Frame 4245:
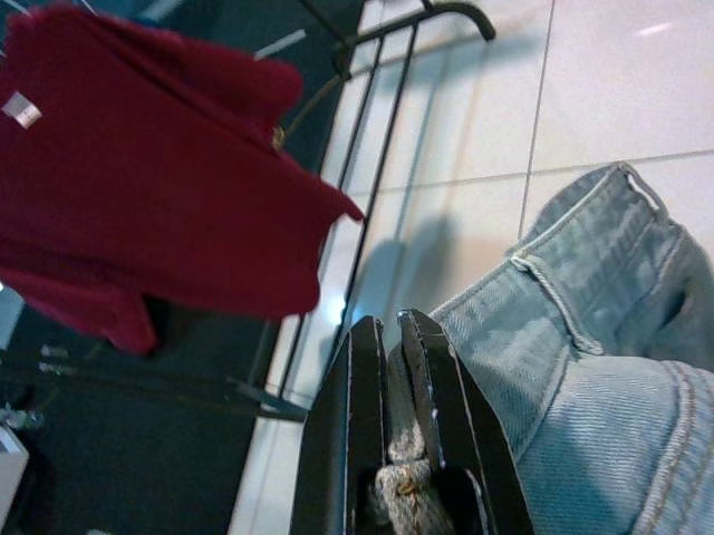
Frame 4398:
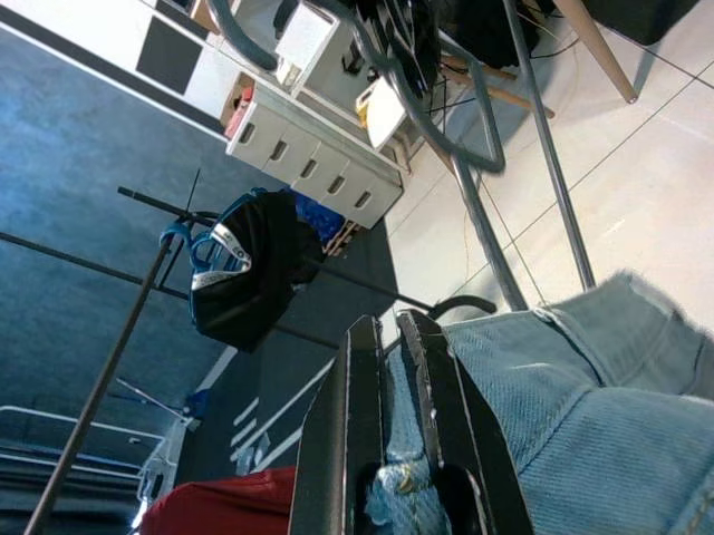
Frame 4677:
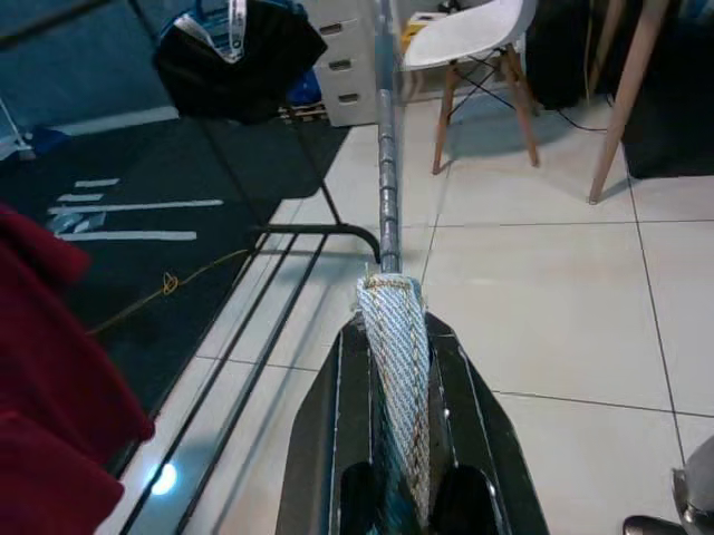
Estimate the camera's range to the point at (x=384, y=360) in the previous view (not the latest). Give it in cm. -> Estimated at 8.4 centimeters.
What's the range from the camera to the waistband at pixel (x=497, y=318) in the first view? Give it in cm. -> The waistband at pixel (x=497, y=318) in the first view sits about 14.2 centimeters away.
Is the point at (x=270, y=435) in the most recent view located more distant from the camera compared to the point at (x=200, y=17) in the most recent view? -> yes
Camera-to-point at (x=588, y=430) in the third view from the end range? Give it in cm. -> Somewhere near 12.3 centimeters.
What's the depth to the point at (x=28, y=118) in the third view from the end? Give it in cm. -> Its depth is about 48.2 centimeters.
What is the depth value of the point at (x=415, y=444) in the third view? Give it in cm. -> 7.3 centimeters, roughly.
